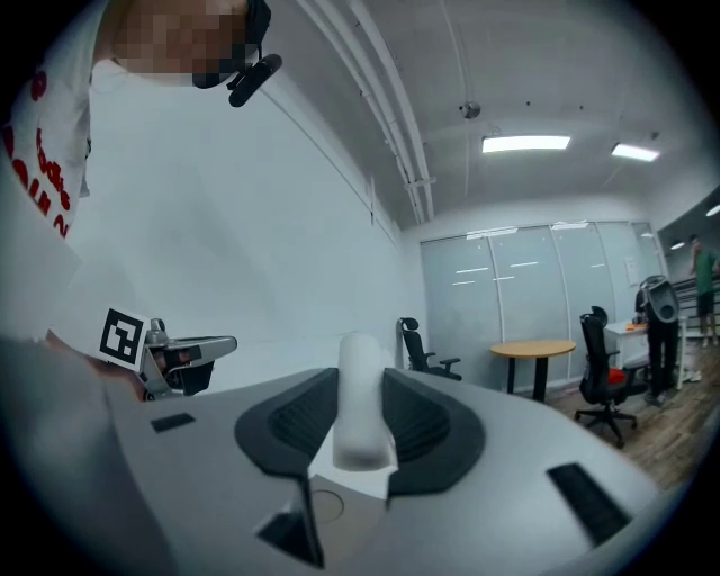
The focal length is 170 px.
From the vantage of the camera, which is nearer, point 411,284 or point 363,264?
point 363,264

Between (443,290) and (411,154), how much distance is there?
1833 millimetres

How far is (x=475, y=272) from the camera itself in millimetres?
2188

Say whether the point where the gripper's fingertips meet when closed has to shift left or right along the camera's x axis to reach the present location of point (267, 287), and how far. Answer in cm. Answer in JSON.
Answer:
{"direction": "left", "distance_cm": 31.7}

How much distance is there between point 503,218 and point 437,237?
1.117 meters

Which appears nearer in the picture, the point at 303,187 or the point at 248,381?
the point at 248,381

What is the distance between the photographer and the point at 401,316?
2.187m

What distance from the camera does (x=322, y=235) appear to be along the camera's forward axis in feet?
2.833

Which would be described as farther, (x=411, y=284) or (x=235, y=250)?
(x=411, y=284)

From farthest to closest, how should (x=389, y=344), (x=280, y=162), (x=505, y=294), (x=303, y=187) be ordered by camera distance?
(x=505, y=294)
(x=389, y=344)
(x=303, y=187)
(x=280, y=162)

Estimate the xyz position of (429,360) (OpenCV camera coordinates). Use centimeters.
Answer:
(100.7, 106.1, 229.4)

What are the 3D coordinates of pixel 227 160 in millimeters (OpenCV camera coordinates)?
(-446, -432, 402)

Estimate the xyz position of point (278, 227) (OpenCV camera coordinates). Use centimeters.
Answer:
(-32.2, -23.8, 60.9)

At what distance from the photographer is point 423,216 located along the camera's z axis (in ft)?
8.220

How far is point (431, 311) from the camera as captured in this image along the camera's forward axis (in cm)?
240.0

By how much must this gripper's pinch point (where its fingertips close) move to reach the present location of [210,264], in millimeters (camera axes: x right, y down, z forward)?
(-408, -118, 274)

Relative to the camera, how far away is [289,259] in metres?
0.652

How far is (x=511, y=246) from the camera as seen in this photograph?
1974mm

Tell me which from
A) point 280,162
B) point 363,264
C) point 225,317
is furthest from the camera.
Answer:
point 363,264

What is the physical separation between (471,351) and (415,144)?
8.493 ft

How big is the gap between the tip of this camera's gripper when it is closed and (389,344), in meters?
1.672

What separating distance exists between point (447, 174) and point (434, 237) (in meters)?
1.216

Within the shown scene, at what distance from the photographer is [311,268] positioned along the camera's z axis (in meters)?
0.763

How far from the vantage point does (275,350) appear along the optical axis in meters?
0.543

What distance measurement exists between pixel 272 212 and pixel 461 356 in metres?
2.643

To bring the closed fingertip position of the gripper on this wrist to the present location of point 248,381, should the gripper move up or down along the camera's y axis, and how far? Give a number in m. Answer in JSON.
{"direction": "down", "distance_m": 0.236}

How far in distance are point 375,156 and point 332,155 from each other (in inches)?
55.56
